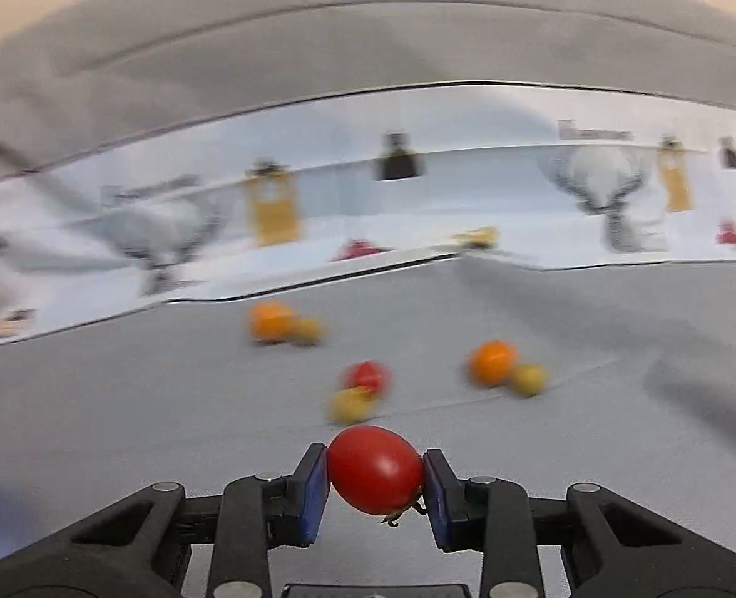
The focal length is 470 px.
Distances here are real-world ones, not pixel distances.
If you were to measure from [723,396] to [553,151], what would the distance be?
405 mm

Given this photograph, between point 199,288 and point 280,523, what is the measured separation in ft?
1.513

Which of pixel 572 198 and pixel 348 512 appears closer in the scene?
pixel 348 512

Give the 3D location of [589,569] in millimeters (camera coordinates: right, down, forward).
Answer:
(38, 45, 63)

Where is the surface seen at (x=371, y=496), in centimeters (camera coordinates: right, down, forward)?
(0.1, 5.3, 12.0)

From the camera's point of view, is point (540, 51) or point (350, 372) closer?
point (350, 372)

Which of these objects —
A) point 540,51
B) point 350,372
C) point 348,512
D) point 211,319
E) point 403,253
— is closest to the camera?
point 348,512

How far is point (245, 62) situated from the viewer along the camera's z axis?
52.5 centimetres

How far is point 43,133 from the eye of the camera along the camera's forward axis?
1.638 feet

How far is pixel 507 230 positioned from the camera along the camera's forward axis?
0.542m

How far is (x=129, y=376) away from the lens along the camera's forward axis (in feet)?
1.282

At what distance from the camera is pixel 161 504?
80mm

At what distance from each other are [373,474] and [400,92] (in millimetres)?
530

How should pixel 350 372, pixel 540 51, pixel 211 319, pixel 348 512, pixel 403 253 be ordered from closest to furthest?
pixel 348 512 < pixel 350 372 < pixel 211 319 < pixel 403 253 < pixel 540 51

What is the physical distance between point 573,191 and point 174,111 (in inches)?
21.27

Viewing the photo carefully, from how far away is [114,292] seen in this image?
542 mm

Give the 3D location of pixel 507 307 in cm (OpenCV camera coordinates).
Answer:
(13.4, 0.7, 43.7)

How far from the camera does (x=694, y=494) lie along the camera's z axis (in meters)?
0.228

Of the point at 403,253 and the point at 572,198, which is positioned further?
the point at 572,198

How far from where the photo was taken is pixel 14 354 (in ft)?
1.437

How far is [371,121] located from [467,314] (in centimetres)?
28.3

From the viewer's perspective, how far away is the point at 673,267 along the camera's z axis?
1.683ft

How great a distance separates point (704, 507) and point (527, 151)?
1.597 ft
